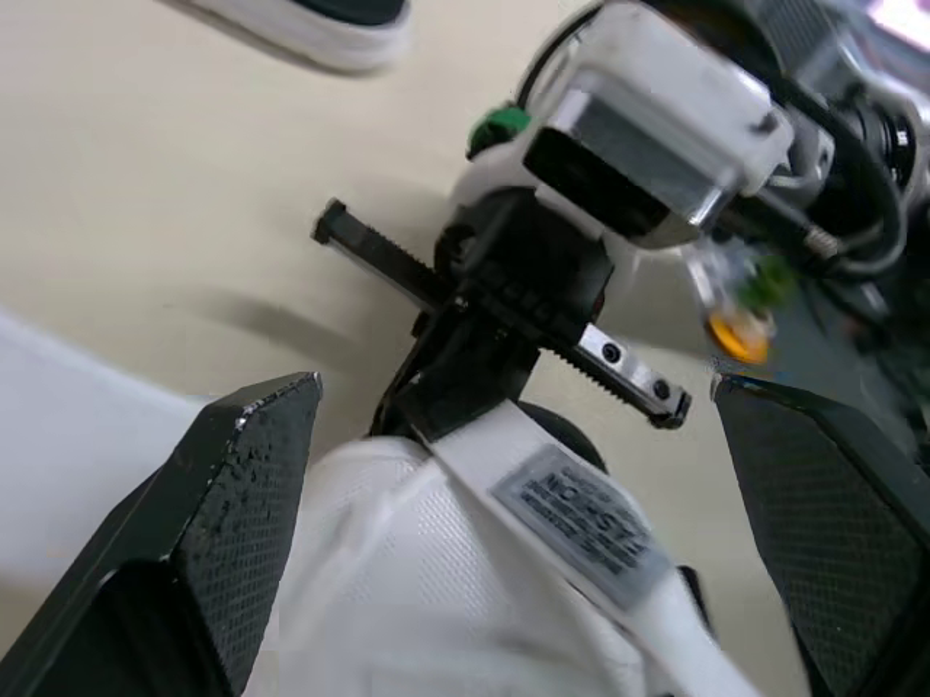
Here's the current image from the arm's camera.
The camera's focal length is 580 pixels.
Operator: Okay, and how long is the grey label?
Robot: 34 millimetres
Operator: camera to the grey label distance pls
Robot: 114 millimetres
